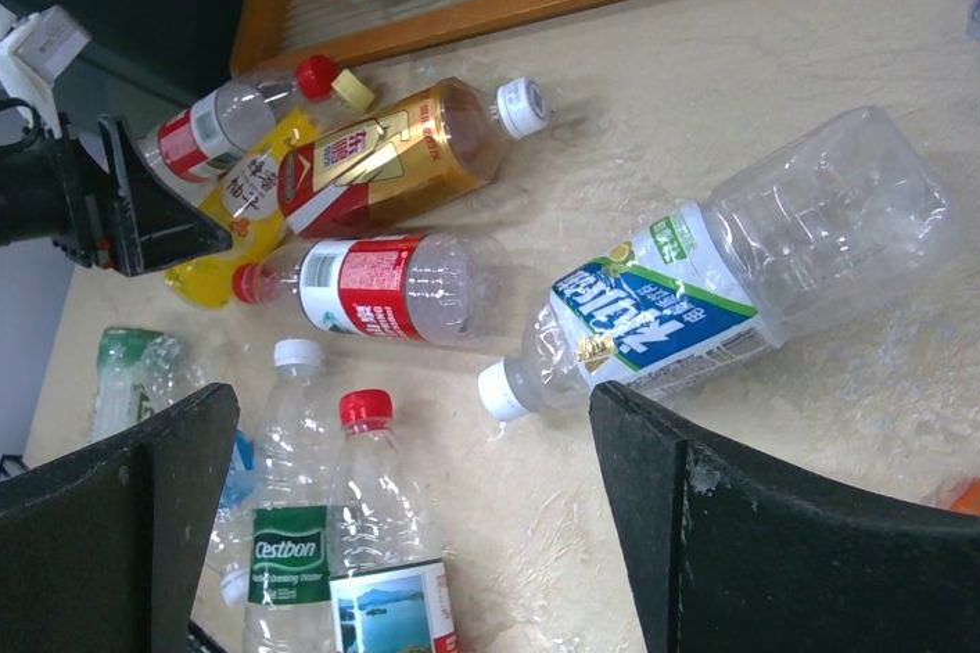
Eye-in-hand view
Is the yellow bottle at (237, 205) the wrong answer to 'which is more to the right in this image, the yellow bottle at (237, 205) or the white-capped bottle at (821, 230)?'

yes

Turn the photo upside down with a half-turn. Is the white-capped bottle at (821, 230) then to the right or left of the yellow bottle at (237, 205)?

left

